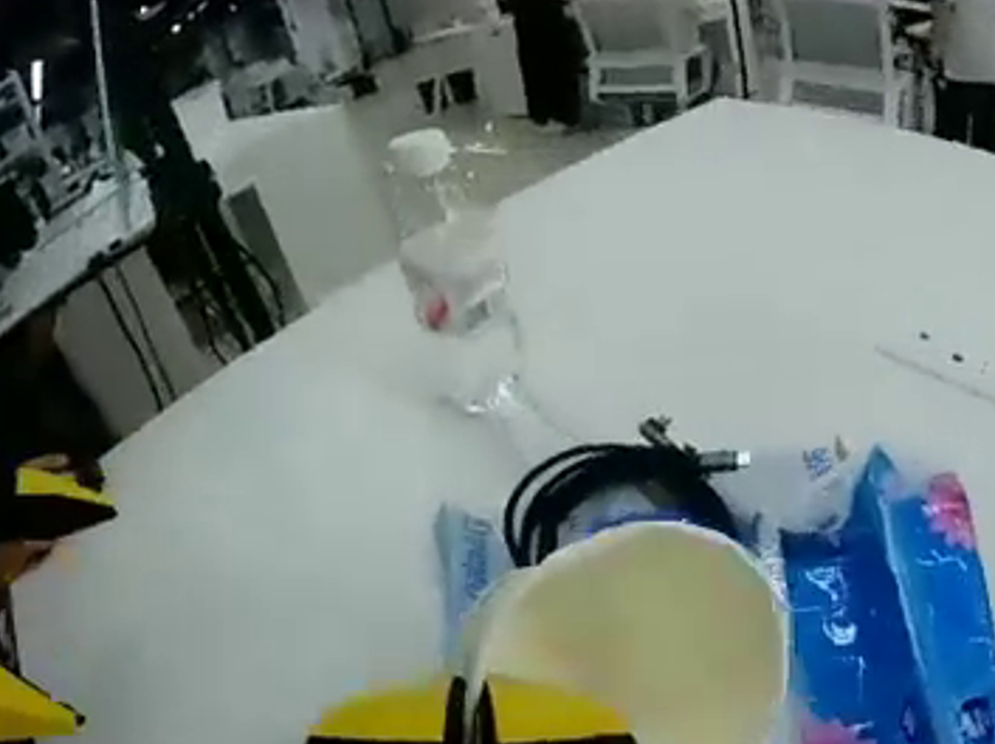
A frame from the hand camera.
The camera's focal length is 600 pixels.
How wide should I open the fingers to get around the bottle (inches)? Reply in plain English. Something like 2.2 in.
